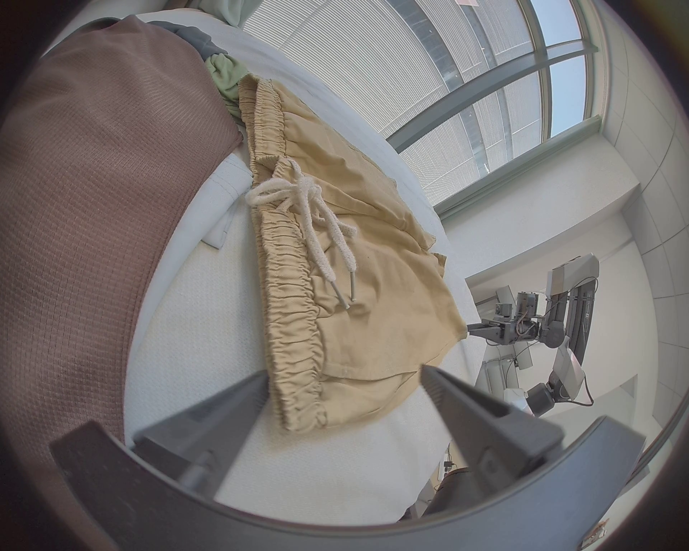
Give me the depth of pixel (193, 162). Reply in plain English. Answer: In this image, the depth of pixel (193, 162) is roughly 81 mm.
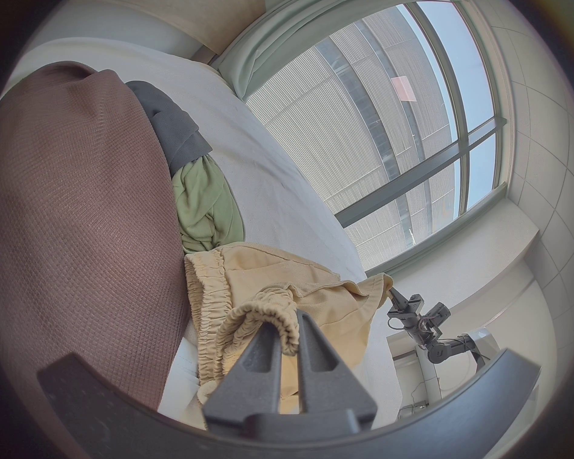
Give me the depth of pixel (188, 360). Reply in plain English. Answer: In this image, the depth of pixel (188, 360) is roughly 83 mm.
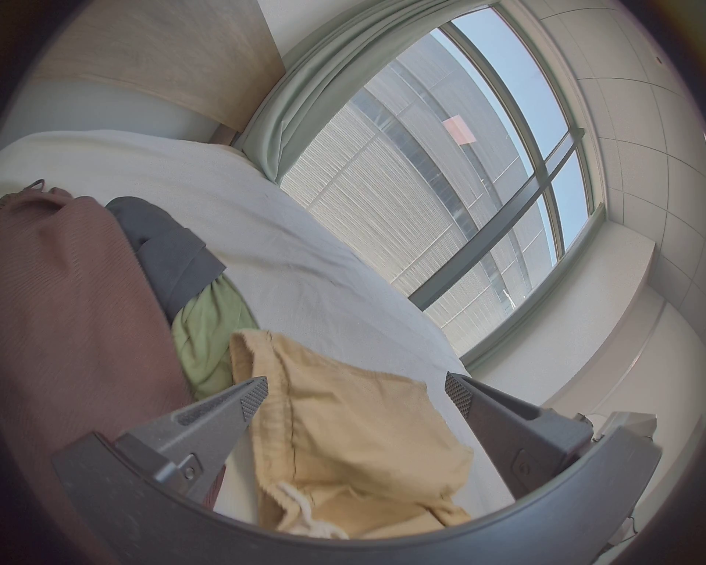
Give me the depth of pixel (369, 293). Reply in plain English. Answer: In this image, the depth of pixel (369, 293) is roughly 690 mm.
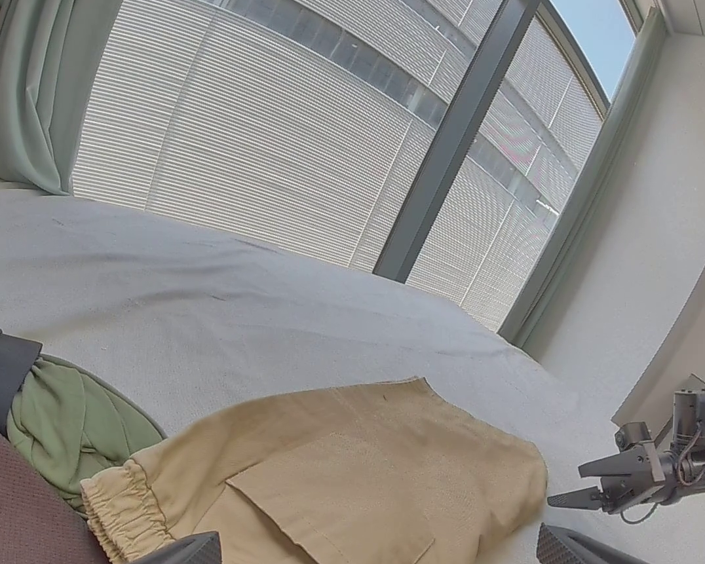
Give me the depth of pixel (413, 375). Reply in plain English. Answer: In this image, the depth of pixel (413, 375) is roughly 560 mm.
